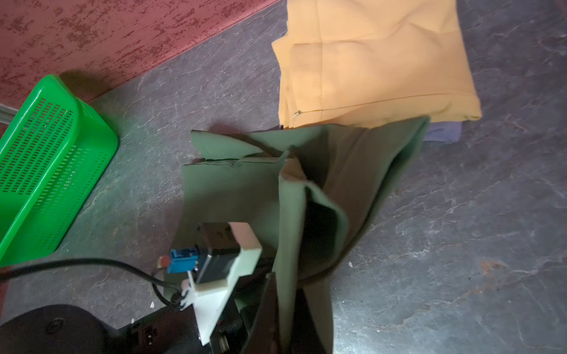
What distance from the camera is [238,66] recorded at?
1.241 feet

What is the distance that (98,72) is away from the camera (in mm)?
505

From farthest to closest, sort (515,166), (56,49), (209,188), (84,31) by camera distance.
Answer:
1. (56,49)
2. (84,31)
3. (209,188)
4. (515,166)

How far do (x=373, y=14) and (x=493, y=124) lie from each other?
175 millimetres

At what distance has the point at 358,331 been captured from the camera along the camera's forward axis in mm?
223

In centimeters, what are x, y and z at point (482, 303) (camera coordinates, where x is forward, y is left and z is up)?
(19.2, -19.5, -11.8)

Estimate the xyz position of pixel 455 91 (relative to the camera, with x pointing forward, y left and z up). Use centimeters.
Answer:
(17.6, -15.6, 6.8)

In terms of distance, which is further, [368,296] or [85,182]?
[85,182]

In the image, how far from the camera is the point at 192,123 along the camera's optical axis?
0.39 metres

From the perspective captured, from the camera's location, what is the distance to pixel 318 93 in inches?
9.14

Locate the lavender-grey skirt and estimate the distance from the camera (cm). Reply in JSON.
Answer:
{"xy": [442, 133], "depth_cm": 22.1}

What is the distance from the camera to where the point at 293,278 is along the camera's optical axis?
0.08m

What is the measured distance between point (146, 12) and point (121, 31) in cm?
7.8

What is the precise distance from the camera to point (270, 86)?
0.34 metres

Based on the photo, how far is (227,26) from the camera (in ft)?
1.38

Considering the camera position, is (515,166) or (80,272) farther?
(80,272)

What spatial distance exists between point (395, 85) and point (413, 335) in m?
0.24

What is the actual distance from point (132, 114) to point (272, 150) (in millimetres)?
396
